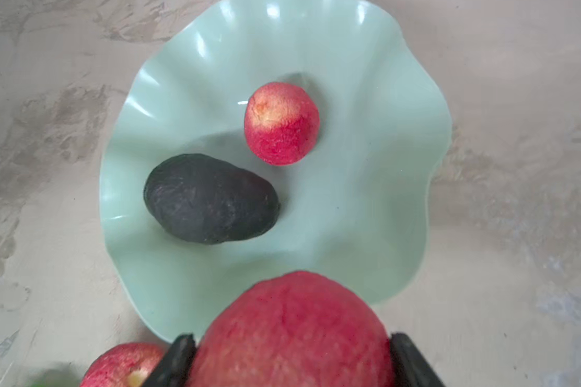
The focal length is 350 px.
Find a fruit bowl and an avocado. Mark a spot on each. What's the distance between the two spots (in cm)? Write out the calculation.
Fruit bowl: at (312, 38), depth ~ 25.1 cm
Avocado: at (211, 201), depth ~ 22.3 cm
Difference across the image ~ 12.4 cm
Depth difference = 25.1 - 22.3 = 2.8 cm
Total distance = sqrt(difference across the image**2 + depth difference**2) = sqrt(12.4**2 + 2.8**2) = 12.7 cm
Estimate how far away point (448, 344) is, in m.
0.21
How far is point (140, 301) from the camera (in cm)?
21.2
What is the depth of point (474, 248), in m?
0.22
